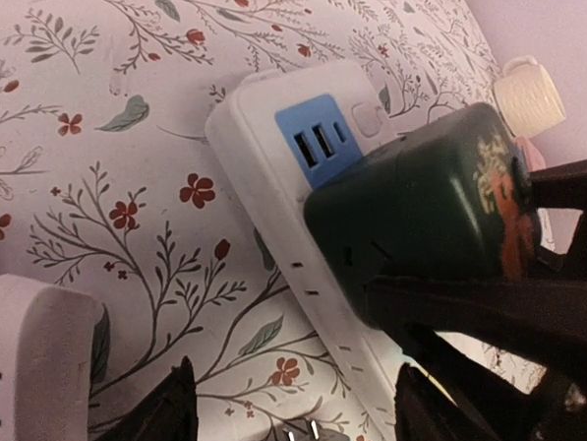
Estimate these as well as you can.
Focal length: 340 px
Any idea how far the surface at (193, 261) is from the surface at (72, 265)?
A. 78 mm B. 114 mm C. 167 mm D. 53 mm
D.
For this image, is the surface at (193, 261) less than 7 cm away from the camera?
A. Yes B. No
B.
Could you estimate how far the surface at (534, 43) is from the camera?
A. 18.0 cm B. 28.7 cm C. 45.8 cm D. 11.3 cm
C.
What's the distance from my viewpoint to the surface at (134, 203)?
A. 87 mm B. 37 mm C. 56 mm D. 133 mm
D.
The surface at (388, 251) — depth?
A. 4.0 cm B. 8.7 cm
B.
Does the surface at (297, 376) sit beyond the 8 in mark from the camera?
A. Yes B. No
B.
